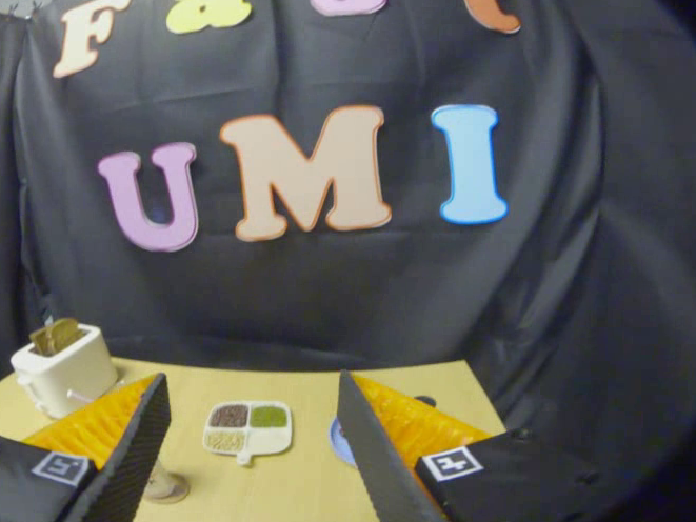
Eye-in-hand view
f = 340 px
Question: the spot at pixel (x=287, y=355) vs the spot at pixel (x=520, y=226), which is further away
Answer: Of the spot at pixel (x=287, y=355) and the spot at pixel (x=520, y=226), the more distant from the viewpoint is the spot at pixel (x=287, y=355).

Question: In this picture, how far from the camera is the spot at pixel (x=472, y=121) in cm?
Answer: In this image, the depth of the spot at pixel (x=472, y=121) is roughly 67.9 centimeters.

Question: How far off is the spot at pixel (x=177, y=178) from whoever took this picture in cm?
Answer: The camera sees the spot at pixel (x=177, y=178) at a depth of 72.9 centimeters.

